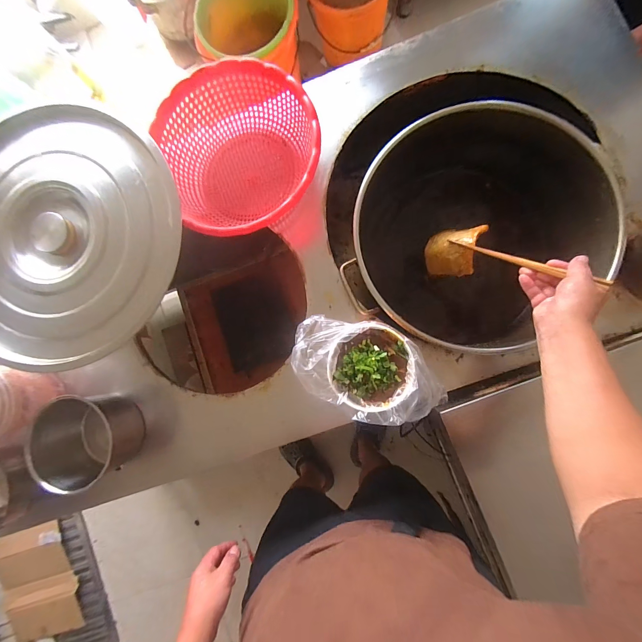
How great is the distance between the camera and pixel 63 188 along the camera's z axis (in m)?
0.466

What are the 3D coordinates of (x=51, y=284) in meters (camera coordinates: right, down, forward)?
(-0.405, -0.055, 0.465)

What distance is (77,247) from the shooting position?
0.475m

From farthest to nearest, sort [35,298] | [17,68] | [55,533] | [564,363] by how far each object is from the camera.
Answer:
1. [55,533]
2. [17,68]
3. [35,298]
4. [564,363]

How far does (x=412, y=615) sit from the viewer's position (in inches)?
9.84

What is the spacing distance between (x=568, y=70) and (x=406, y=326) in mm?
593

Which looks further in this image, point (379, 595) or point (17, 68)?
point (17, 68)

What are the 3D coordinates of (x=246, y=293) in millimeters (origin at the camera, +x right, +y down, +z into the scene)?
(-195, -72, 814)

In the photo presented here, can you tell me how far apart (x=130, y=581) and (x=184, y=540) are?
12.32 inches

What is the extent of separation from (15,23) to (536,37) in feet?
5.391

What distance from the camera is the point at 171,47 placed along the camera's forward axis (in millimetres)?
1391

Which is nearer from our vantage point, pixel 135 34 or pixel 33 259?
pixel 33 259

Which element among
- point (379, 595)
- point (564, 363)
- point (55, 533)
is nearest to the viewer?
point (379, 595)

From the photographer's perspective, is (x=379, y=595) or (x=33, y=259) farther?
(x=33, y=259)

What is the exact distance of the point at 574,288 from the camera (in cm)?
40.8

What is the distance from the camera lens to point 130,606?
1349mm

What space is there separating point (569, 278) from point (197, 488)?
1456mm

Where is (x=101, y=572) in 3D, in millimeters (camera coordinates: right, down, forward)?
(-972, 1112, 1369)

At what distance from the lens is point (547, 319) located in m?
0.415

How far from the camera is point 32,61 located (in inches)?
46.41

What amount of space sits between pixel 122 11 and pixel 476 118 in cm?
178.1

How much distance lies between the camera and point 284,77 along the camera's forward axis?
0.504m

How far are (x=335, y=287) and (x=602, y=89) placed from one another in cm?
61.6
